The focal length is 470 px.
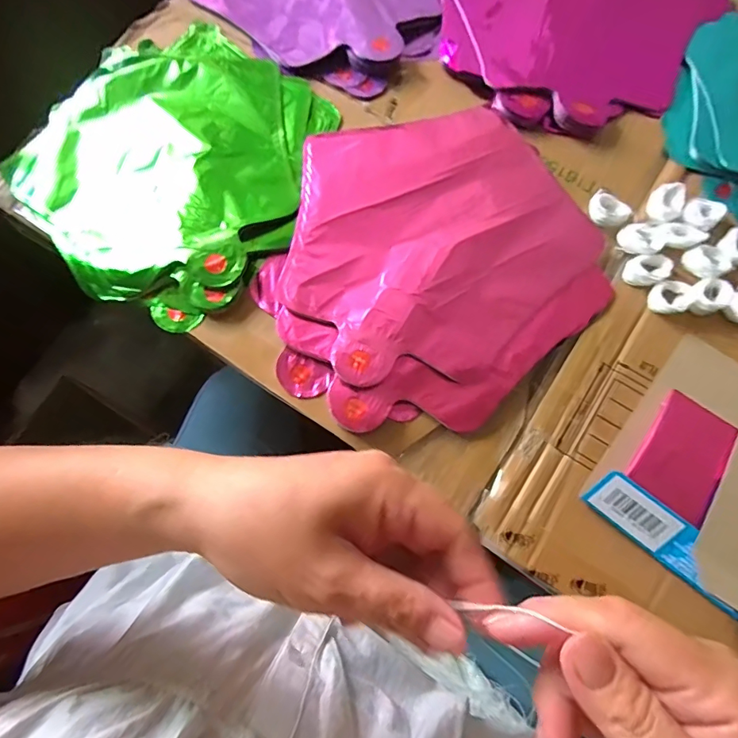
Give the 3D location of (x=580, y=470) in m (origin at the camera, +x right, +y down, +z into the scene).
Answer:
(0.143, 0.070, 0.327)

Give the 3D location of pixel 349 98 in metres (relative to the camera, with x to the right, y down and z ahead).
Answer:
(-0.018, -0.240, 0.423)

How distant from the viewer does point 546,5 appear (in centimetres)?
46.5

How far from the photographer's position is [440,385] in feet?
1.095

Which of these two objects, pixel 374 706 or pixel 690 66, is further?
pixel 690 66

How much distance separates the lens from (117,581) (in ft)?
1.292

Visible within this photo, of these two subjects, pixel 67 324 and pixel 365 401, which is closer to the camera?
pixel 365 401

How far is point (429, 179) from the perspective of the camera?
15.14 inches

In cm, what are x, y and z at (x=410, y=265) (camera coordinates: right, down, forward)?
(3.0, -7.7, 35.8)

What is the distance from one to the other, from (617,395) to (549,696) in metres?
0.226

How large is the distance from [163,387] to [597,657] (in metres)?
1.078

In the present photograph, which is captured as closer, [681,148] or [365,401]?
[365,401]

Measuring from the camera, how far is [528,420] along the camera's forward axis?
339mm

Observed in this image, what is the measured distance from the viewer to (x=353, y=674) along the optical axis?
34.8 cm

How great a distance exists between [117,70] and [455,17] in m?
0.319

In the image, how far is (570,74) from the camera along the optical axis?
435 mm

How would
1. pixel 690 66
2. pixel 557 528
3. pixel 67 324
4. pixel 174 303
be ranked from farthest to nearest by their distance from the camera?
pixel 67 324
pixel 690 66
pixel 174 303
pixel 557 528

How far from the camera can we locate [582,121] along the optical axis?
0.407m

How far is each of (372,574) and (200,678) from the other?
0.537ft

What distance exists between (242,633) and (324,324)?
0.217 meters

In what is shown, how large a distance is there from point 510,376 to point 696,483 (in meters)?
0.132

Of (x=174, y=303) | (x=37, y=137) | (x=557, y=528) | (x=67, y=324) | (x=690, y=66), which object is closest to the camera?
(x=557, y=528)

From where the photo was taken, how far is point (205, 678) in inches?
10.17
